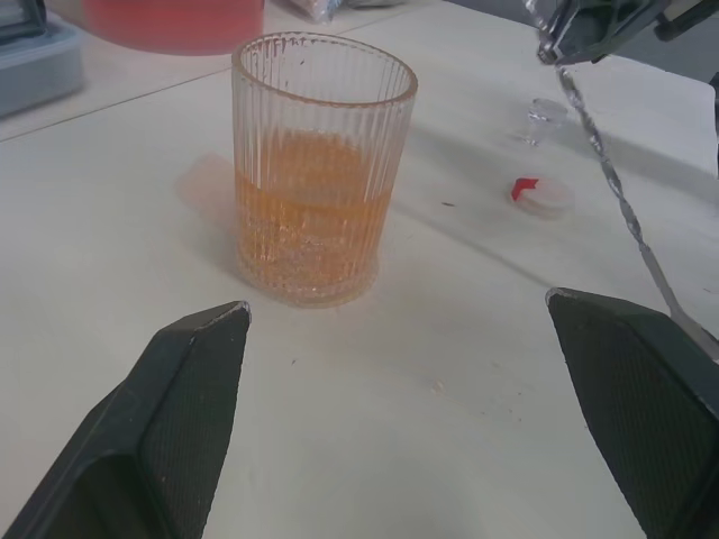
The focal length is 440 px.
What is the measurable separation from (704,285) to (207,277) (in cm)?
27.9

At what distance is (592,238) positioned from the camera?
276 millimetres

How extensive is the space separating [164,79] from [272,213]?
0.25 meters

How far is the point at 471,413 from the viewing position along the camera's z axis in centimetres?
17.3

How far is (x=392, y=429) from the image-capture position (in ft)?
0.54

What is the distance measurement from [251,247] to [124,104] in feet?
0.66

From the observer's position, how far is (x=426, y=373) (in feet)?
0.61

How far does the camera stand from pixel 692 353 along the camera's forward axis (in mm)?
66

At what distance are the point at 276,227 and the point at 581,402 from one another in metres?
0.13

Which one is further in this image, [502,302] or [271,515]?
[502,302]

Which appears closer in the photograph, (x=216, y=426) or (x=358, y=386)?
(x=216, y=426)

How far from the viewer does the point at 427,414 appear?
17.0 cm

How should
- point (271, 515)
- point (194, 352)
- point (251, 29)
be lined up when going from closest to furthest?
point (194, 352) < point (271, 515) < point (251, 29)

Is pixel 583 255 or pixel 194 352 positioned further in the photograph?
pixel 583 255

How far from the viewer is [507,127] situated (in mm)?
376

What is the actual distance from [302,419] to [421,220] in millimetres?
144

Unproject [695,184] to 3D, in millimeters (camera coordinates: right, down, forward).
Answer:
(272, -67, 352)

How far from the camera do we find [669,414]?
0.06m

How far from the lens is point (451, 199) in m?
0.28

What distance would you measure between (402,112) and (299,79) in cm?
5.6

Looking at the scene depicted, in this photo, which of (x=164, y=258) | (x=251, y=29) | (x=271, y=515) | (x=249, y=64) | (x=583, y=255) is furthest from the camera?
(x=251, y=29)

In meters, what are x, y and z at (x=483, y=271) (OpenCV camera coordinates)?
(0.067, 0.002, 0.238)

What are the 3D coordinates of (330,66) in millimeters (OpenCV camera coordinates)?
(-13, -87, 191)
